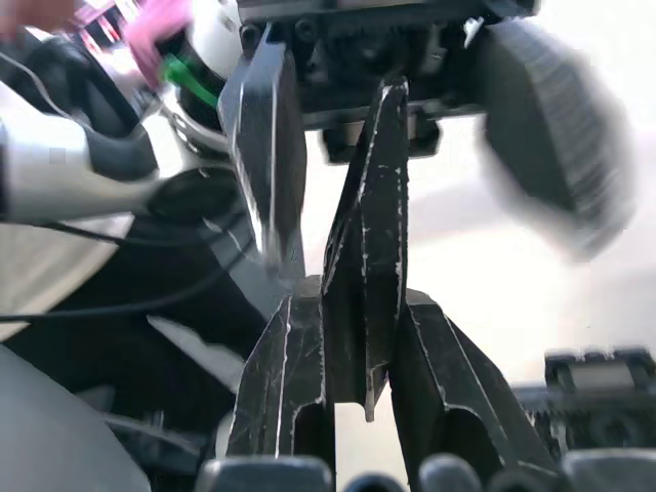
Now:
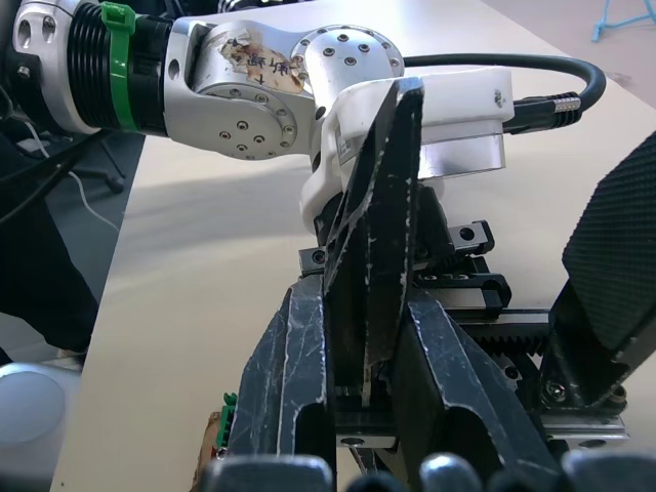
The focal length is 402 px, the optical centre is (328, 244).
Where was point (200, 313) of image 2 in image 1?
hidden
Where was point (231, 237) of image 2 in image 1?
hidden
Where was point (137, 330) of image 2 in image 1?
hidden
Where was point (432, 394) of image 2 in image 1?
on the gripper
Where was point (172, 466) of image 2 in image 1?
out of view
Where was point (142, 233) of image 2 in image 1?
hidden
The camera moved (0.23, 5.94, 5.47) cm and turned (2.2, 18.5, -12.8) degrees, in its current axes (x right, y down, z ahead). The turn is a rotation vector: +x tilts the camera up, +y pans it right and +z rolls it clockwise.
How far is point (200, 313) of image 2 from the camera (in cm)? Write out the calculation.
Same point in image 1: hidden, so can't triangulate
Depth ~ 19.9 cm
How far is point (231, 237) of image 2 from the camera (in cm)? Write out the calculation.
Same point in image 1: hidden, so can't triangulate
Depth ~ 23.4 cm
